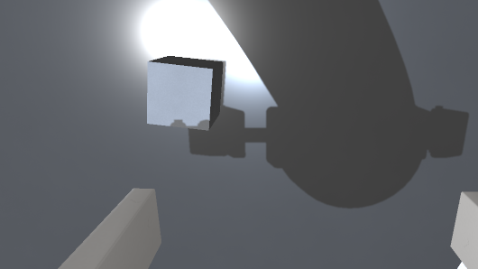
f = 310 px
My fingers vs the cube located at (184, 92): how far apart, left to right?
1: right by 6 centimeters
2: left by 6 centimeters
2: left by 6 centimeters
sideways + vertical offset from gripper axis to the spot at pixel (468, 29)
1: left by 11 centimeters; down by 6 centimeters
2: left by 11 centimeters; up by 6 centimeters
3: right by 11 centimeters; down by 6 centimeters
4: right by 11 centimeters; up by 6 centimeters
4: right by 11 centimeters; up by 6 centimeters
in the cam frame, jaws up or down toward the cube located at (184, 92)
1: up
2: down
1: up
